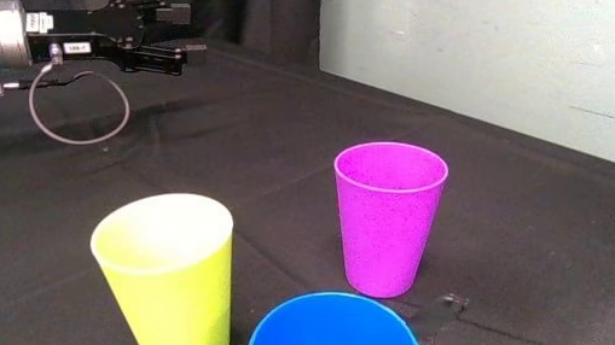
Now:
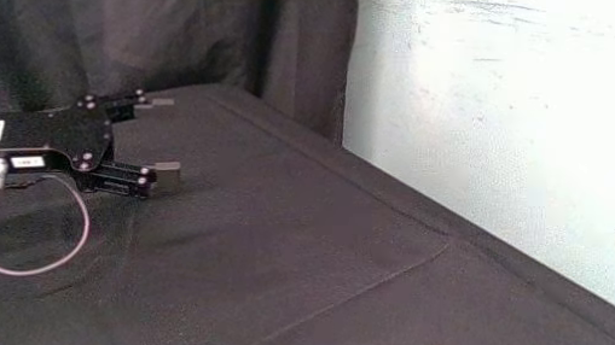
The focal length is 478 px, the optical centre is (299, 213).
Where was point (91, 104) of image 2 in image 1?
[121, 5]
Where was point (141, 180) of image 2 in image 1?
[177, 56]
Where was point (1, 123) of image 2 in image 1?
[50, 17]
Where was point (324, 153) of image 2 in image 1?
[309, 75]
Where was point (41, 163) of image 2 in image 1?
[88, 49]
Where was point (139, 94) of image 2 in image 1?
[159, 0]
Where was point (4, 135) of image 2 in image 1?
[55, 25]
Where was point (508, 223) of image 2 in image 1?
hidden
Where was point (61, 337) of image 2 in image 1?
[117, 192]
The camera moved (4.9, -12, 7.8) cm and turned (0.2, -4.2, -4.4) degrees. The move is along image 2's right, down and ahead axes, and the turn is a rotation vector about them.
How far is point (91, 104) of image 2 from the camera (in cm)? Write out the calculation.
Match in image 1: (121, 5)
Lens distortion: small
With the camera's turn undone = (121, 5) rotated by (-0.2, 4.2, 4.4) degrees = (176, 0)
Parallax in y = 0 - 104 = -104 px
Pixels from centre = 0 - 213 = -213 px
Depth = (focal length * move down - pixels from centre * move ahead) / parallax = (478 * (-12) - (-213) * 7.8) / (-104) = (-5736 - (-1661.4)) / (-104) = -4074.6 / (-104) = 39.2 cm
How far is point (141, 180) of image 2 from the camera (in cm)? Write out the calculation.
Match in image 1: (177, 56)
Lens distortion: small
With the camera's turn undone = (177, 56) rotated by (-0.2, 4.2, 4.4) degrees = (226, 53)
Parallax in y = 53 - 180 = -127 px
Pixels from centre = 53 - 213 = -160 px
Depth = (focal length * move down - pixels from centre * move ahead) / parallax = (478 * (-12) - (-160) * 7.8) / (-127) = (-5736 - (-1248)) / (-127) = -4488 / (-127) = 35.3 cm
